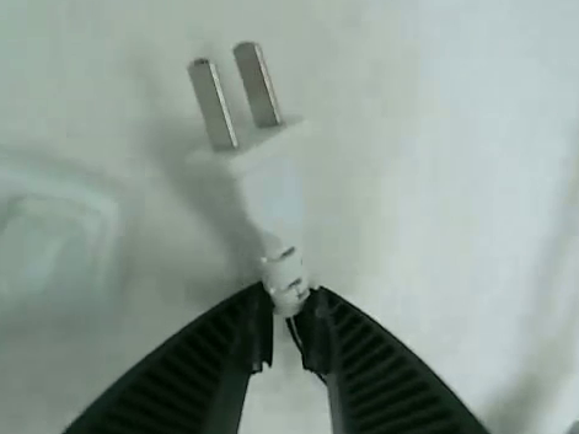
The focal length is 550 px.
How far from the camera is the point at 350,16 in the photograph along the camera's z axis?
0.124m

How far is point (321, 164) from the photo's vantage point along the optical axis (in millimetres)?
131

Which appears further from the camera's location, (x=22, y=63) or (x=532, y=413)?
(x=532, y=413)

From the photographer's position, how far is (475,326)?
14.2 cm

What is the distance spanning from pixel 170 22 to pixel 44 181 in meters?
0.044

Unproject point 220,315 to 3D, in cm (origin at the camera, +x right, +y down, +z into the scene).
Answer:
(-1.5, 2.2, 12.2)

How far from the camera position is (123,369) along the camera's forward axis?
13.8cm

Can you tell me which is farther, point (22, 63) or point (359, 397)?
point (22, 63)

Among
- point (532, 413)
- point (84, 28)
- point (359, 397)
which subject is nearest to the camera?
point (359, 397)

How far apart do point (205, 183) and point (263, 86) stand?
2.7cm

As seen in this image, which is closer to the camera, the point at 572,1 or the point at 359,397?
the point at 359,397

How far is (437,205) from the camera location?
5.32 inches

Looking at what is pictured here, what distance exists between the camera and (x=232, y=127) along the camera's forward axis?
0.389 feet

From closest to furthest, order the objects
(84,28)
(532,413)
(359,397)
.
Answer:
(359,397), (84,28), (532,413)

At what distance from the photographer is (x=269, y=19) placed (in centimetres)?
12.3

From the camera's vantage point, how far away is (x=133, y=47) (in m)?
0.124

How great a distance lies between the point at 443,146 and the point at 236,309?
62 millimetres

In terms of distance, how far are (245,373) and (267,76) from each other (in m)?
0.064

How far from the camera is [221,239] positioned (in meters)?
0.134

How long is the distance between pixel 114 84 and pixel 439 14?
7.4 centimetres

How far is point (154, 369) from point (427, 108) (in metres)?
0.083

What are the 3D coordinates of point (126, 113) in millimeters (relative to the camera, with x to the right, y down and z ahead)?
(-36, -23, 127)

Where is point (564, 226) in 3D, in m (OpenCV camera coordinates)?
(0.070, 0.002, 0.139)
